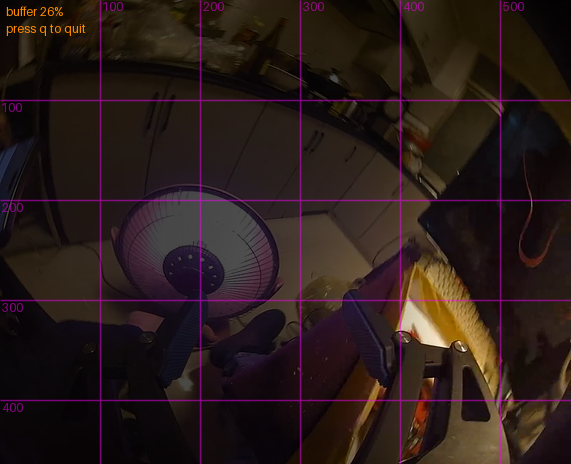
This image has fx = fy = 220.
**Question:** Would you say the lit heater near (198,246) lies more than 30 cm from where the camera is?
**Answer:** yes

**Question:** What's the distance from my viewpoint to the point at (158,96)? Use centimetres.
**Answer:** approximately 48.1 cm

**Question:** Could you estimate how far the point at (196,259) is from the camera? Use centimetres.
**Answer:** approximately 50.1 cm

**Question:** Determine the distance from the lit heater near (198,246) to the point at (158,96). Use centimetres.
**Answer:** approximately 45.7 cm

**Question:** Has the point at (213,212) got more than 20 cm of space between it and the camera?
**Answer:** yes

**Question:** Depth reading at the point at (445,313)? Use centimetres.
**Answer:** approximately 26.3 cm

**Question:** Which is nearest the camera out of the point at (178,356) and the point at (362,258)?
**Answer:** the point at (178,356)

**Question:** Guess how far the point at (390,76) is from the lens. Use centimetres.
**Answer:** approximately 116.6 cm

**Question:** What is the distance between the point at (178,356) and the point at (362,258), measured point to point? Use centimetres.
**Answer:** approximately 179.7 cm

